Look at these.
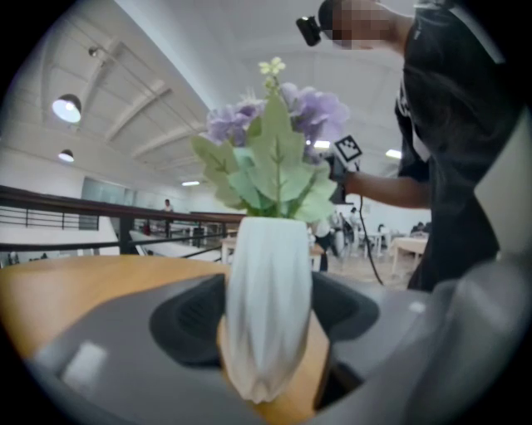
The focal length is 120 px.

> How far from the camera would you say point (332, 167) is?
23.8 cm
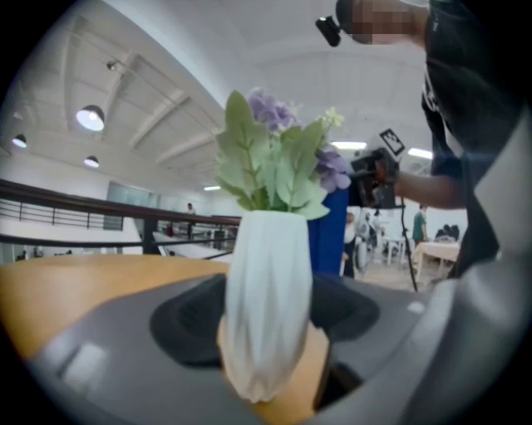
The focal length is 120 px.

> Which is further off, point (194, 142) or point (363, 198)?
point (194, 142)
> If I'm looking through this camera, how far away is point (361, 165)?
17.1 cm
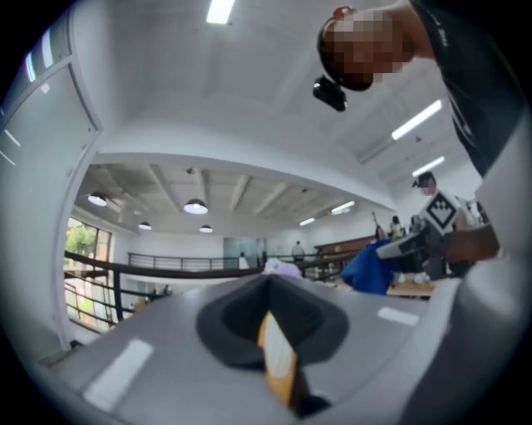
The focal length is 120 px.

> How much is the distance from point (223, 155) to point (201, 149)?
27.5 cm
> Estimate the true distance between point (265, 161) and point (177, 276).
160.2 cm
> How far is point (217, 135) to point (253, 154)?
56.1 cm
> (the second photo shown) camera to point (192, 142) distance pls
353.9 cm
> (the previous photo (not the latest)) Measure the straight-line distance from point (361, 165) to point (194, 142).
482.0 cm
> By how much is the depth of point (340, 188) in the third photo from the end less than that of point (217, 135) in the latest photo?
117.6 cm
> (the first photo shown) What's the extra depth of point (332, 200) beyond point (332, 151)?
3.7 cm
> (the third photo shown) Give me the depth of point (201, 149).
126.2 cm
